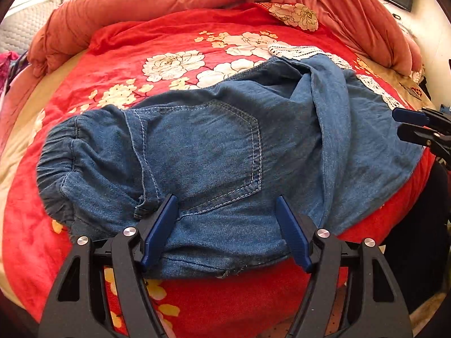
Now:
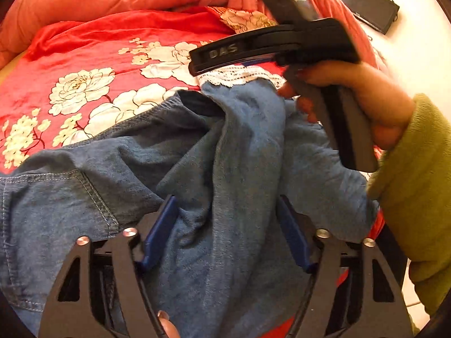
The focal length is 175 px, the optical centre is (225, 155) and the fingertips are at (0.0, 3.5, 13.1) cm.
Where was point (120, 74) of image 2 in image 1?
[208, 54]
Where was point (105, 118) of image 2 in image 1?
[213, 78]
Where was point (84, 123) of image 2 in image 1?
[194, 81]
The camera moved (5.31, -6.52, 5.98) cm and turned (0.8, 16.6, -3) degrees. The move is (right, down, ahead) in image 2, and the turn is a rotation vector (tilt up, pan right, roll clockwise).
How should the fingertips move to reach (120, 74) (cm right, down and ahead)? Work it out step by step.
In image 1: (208, 54)
Lens distortion: too large to triangulate
Depth by eye ~ 19.9 cm
Right of the camera ~ -15.2 cm
Down from the camera ~ -11.7 cm
From the fingertips = (right, down, depth) - fingertips = (-15.2, -11.7, 19.9) - (0.0, 3.5, 13.1) = (-15.2, -15.2, 6.8) cm
Between the fingers? no
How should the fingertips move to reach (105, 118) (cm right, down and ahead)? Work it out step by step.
In image 1: (213, 78)
Lens distortion: too large to triangulate
Depth by eye ~ 14.9 cm
Right of the camera ~ -12.6 cm
Down from the camera ~ -3.8 cm
From the fingertips = (right, down, depth) - fingertips = (-12.6, -3.8, 14.9) - (0.0, 3.5, 13.1) = (-12.6, -7.3, 1.8) cm
Between the fingers? no
